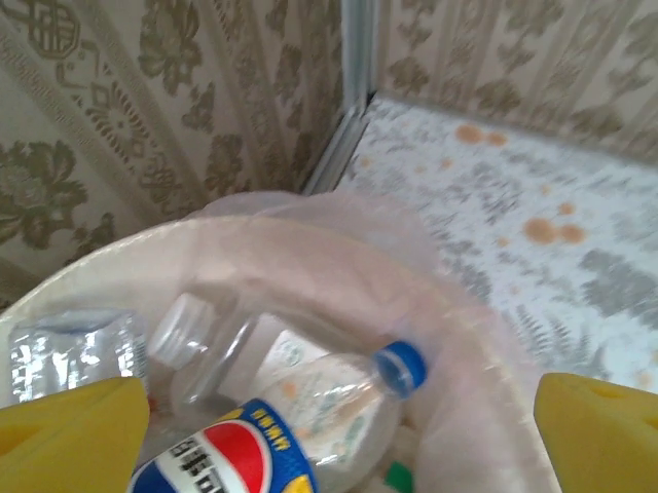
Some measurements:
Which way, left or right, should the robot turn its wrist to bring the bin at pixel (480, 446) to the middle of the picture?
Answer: Right.
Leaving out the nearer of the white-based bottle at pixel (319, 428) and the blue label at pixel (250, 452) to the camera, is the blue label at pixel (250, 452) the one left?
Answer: No.
